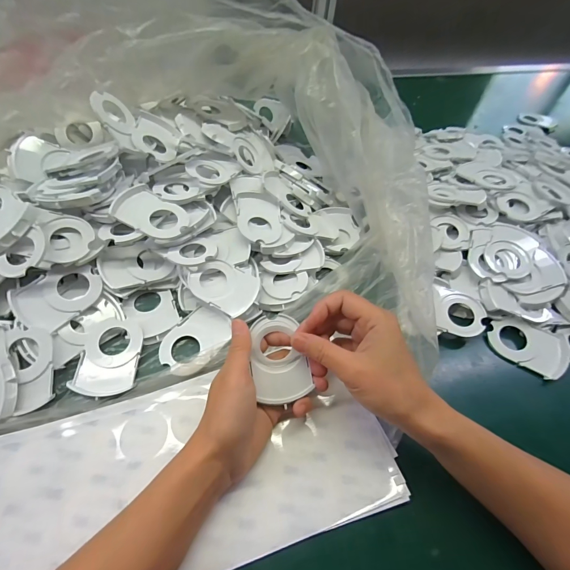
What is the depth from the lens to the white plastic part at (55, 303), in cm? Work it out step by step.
Edge pixels: (16, 318), (100, 277)
Actual size across the line of sight ≈ 9.7 cm
Size in the image = sqrt((100 - 16)^2 + (318 - 277)^2) = 93 px
Focal length ≈ 320 px
Distance = focal length * actual size / size in the image = 320 * 9.7 / 93 = 33.4 cm
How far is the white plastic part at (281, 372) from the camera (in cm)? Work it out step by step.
Edge pixels: (270, 317), (286, 405)
Actual size across the line of sight ≈ 8.0 cm
Size in the image = sqrt((286 - 270)^2 + (405 - 317)^2) = 89 px
Distance = focal length * actual size / size in the image = 320 * 8.0 / 89 = 28.8 cm
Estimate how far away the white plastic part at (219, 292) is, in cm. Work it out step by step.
Edge pixels: (186, 283), (260, 283)
Actual size across the line of sight ≈ 8.2 cm
Size in the image = 260 - 186 = 74 px
Distance = focal length * actual size / size in the image = 320 * 8.2 / 74 = 35.5 cm
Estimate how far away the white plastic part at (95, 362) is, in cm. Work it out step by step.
Edge pixels: (115, 318), (97, 397)
Actual size across the line of sight ≈ 8.1 cm
Size in the image = sqrt((115 - 97)^2 + (397 - 318)^2) = 81 px
Distance = focal length * actual size / size in the image = 320 * 8.1 / 81 = 32.0 cm
